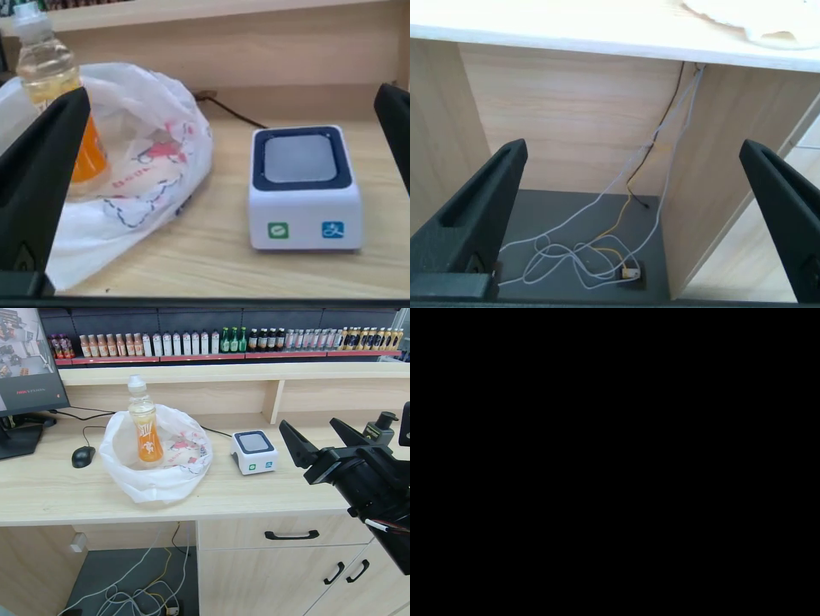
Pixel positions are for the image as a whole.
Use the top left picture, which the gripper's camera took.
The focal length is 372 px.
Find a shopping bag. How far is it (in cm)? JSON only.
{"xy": [131, 175], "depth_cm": 48.4}
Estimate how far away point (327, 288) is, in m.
0.304
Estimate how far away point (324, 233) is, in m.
0.321
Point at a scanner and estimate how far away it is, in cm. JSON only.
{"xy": [300, 186], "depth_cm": 32.4}
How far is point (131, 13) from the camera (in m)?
0.588
